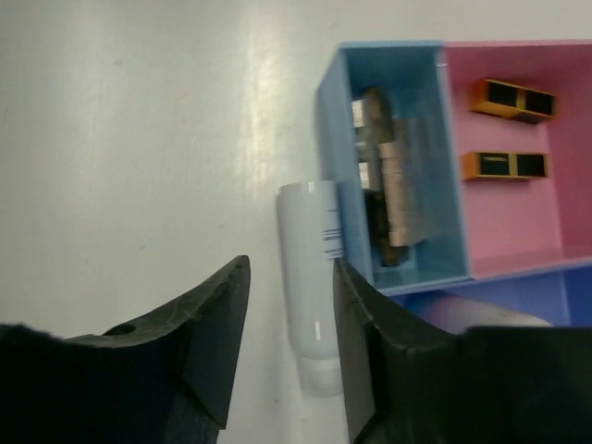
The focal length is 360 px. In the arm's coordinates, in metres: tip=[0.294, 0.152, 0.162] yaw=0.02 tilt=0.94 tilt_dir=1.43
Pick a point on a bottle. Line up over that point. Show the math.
Bottle: at (311, 242)
Going straight down, the gripper lands at: (259, 252)
Error right in the image ≈ 0.033 m
Error up in the image ≈ 0.008 m
Image right, in the arm's axes = (cos(yaw), sin(yaw)) = (cos(0.02), sin(0.02)) = (1.000, 0.020)
Image up, in the arm's axes = (-sin(yaw), cos(yaw)) = (-0.020, 1.000)
Move = error right × image right + error up × image up = 0.033 × (1.000, 0.020) + 0.008 × (-0.020, 1.000) = (0.033, 0.009) m
New position = tip + move = (0.294, 0.152) + (0.033, 0.009) = (0.327, 0.161) m
Distance to move = √(0.033² + 0.009²) = 0.034 m
Lined up before the move (within 0.02 m)? 0.034 ≥ 0.02, so no
